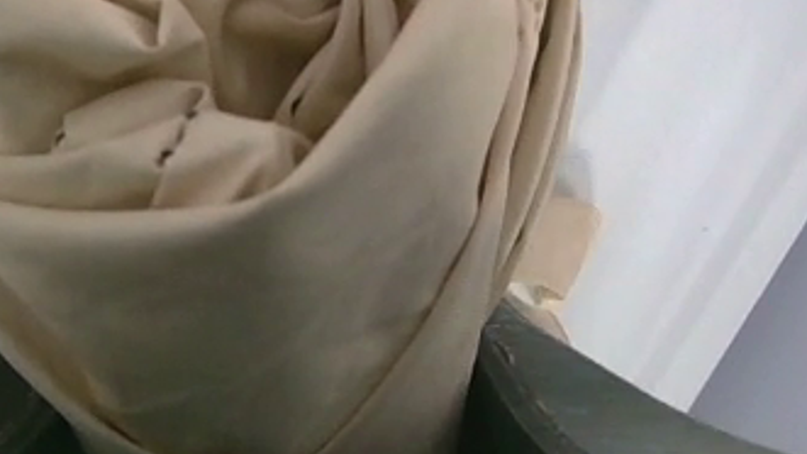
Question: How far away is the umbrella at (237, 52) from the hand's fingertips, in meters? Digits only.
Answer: 0.068

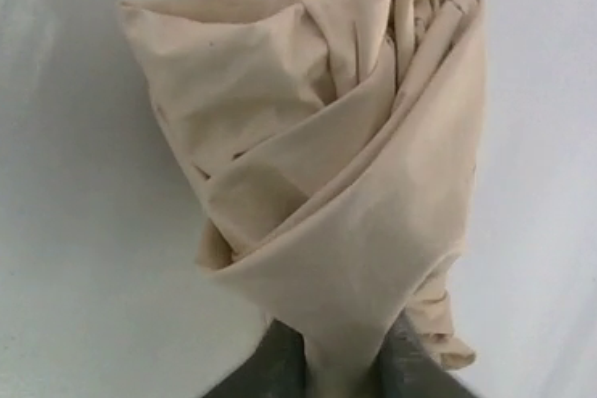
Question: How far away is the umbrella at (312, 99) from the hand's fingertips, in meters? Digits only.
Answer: 0.061

